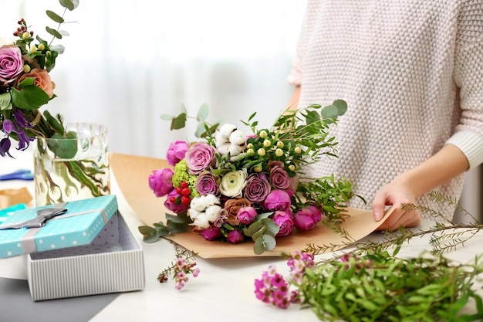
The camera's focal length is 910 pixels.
Between the glass vase and the white box base, the greater distance from the camera belongs to the glass vase.
The pink wax flower sprig at <180, 269> sits 1.59 m from the camera.
The Euclidean distance from the spot at pixel <302, 145> to the white box base at <89, 266> measures 0.50 m.
